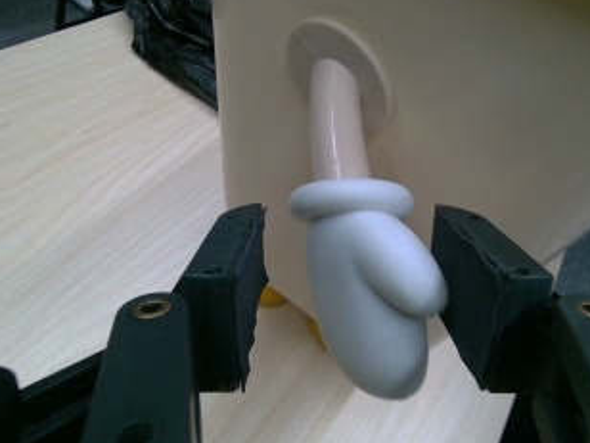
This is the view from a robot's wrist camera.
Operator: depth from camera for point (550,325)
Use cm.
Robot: About 6.9 cm
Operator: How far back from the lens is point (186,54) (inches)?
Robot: About 18.7 in
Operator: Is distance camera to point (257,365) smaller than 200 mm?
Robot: No
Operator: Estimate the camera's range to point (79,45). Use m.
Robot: About 0.494 m
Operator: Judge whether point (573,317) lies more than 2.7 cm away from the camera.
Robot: Yes
